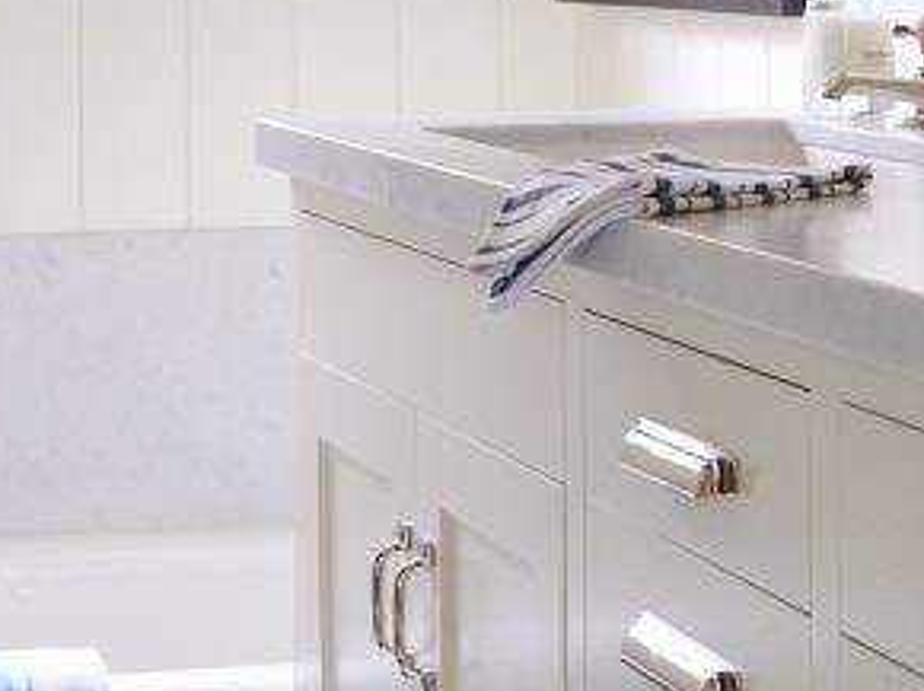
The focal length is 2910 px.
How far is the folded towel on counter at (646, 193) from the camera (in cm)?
180.3
